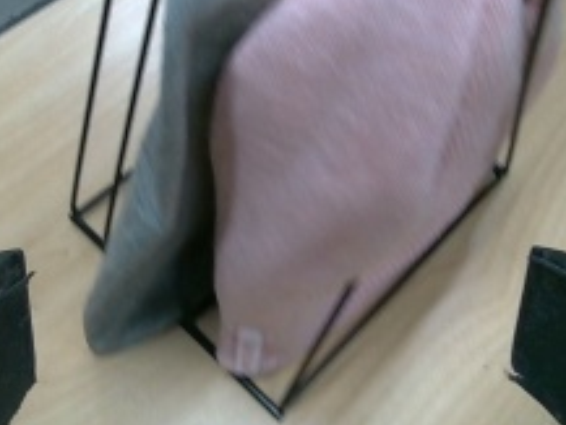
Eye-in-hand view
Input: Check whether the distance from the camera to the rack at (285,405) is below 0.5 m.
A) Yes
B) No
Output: A)
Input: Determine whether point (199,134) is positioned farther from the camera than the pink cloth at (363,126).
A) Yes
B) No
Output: A)
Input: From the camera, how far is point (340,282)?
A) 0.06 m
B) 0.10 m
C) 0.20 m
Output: C)
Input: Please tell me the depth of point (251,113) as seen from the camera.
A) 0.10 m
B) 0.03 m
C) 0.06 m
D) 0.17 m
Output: D)
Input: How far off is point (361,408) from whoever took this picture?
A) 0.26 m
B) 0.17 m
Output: A)
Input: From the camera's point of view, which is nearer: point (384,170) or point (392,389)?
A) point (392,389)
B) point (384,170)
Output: B)
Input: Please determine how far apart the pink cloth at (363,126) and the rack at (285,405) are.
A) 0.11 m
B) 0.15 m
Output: B)
